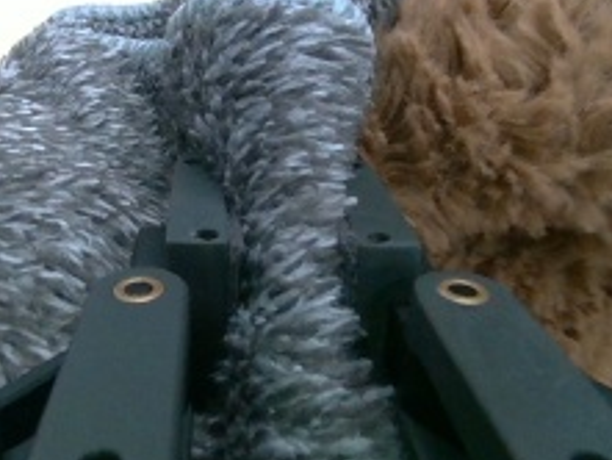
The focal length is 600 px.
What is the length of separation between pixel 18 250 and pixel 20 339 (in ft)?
0.045

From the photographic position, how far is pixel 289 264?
0.087 m

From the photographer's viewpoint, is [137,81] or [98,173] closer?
[98,173]

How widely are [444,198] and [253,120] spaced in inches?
2.69

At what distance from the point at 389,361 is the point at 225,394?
2.3 cm

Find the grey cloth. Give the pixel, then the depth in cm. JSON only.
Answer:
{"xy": [62, 156], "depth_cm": 10.3}

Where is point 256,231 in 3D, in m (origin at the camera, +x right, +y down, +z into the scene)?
(-0.008, 0.000, 0.091)

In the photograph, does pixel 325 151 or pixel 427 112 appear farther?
pixel 427 112

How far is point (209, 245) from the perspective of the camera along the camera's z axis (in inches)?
3.23

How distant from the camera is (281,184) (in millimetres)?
92

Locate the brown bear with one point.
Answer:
(588,112)

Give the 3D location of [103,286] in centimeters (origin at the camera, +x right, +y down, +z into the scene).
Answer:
(-2.6, 0.7, 7.5)

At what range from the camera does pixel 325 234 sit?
0.090 meters

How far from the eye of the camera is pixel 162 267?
8.7 cm

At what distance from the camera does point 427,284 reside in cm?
8.1

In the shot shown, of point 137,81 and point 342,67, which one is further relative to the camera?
point 137,81

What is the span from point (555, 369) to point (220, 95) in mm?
63

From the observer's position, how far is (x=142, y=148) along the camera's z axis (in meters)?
0.114

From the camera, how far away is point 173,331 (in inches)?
2.69
